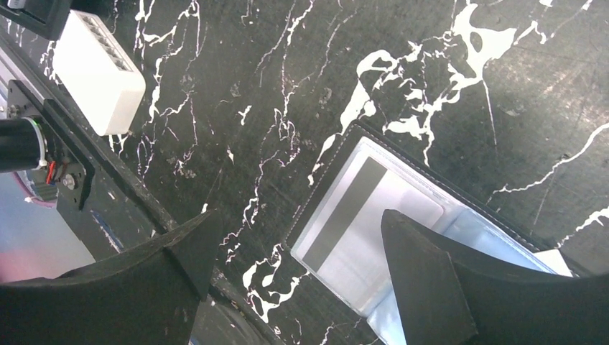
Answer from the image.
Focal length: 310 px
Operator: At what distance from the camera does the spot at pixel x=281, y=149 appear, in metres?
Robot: 0.212 m
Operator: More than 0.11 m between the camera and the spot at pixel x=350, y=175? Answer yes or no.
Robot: Yes
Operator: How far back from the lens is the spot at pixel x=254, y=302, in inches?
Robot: 10.0 in
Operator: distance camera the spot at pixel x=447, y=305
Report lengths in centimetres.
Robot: 8.1 cm
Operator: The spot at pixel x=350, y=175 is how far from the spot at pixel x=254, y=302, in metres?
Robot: 0.145 m
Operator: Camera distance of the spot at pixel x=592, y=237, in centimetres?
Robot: 13.6 cm
